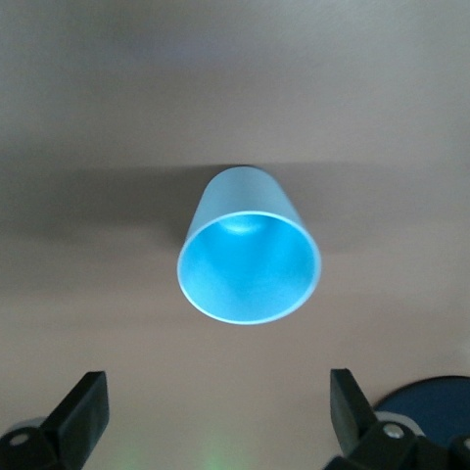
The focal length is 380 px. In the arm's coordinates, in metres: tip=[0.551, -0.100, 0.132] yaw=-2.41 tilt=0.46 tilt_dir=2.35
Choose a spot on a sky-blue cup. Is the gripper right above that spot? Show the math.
Sky-blue cup: pixel (250, 258)
Where the gripper would land: (223, 219)
Gap right in the image: about 0.018 m
Gap up in the image: about -0.014 m
Image right, in the arm's axes = (cos(yaw), sin(yaw)) = (cos(-2.41), sin(-2.41)) = (-0.744, -0.668)
Image up, in the arm's axes = (-sin(yaw), cos(yaw)) = (0.668, -0.744)
Move = gap right * image right + gap up * image up = 0.018 * (-0.744, -0.668) + (-0.014) * (0.668, -0.744) = (-0.023, -0.002) m
Goal = tip + move = (0.551, -0.100) + (-0.023, -0.002) = (0.528, -0.102) m
Distance to move = sqrt((-0.023)^2 + (-0.002)^2) = 0.023 m
Lined up (within 0.02 m)? 0.023 >= 0.02, so no
